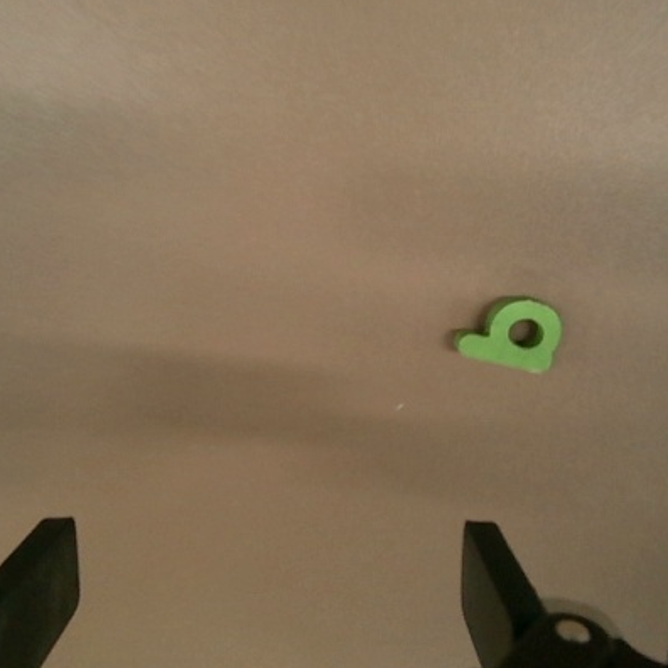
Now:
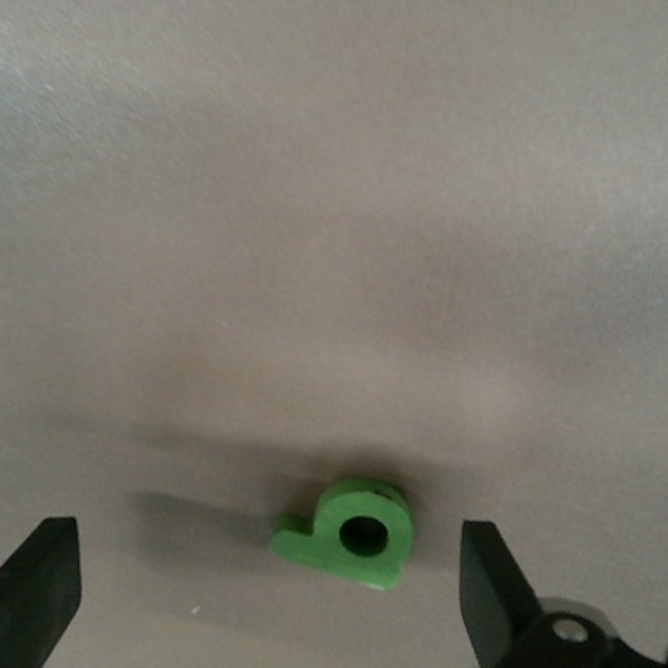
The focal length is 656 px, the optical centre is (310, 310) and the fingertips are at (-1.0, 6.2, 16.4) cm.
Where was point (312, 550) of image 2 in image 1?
[488, 347]
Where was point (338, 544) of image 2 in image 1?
[507, 340]
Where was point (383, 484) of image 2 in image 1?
[536, 297]
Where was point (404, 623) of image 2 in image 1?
[553, 399]
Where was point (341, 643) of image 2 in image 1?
[508, 418]
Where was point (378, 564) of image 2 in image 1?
[536, 353]
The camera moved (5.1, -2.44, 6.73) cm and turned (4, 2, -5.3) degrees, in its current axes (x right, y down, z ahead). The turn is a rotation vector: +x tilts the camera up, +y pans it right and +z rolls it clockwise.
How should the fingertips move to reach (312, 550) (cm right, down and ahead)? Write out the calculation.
Same point in image 1: (488, 347)
Lens distortion: small
With the camera's turn undone = (488, 347) rotated by (-4, -2, 5.3) degrees = (459, 408)
Shift in x = 459 - 312 = 147 px
Pixels from centre = 459 - 310 = 149 px
Depth = (focal length * move right - pixels from centre * move ahead) / shift = (656 * 5.1 - 149 * 6.73) / 147 = (3345.6 - 1002.77) / 147 = 2342.83 / 147 = 15.9 cm
Right of the camera = (x - centre x) * depth / focal length = (312 - 310) * 15.9 / 656 = 0.0 cm
Down from the camera = (y - centre y) * depth / focal length = (550 - 310) * 15.9 / 656 = 5.8 cm
From the fingertips = (right, down, depth) - fingertips = (0.0, 5.8, 15.9) - (-1.0, 6.2, 16.4) = (1.0, -0.4, -0.5) cm
Between the fingers? yes
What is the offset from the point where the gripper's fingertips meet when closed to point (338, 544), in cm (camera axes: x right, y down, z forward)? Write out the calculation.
Same point in image 1: (507, 340)
Lens distortion: small
With the camera's turn undone = (507, 340) rotated by (-4, -2, 5.3) degrees = (478, 403)
Shift in y = 403 - 544 = -141 px
Pixels from centre = 403 - 310 = 93 px
Depth = (focal length * move down - pixels from centre * move ahead) / shift = (656 * (-2.44) - 93 * 6.73) / (-141) = (-1600.64 - 625.89) / (-141) = -2226.53 / (-141) = 15.8 cm
Right of the camera = (x - centre x) * depth / focal length = (338 - 310) * 15.8 / 656 = 0.7 cm
Down from the camera = (y - centre y) * depth / focal length = (544 - 310) * 15.8 / 656 = 5.6 cm
From the fingertips = (right, down, depth) - fingertips = (0.7, 5.6, 15.8) - (-1.0, 6.2, 16.4) = (1.7, -0.6, -0.6) cm
Between the fingers? yes
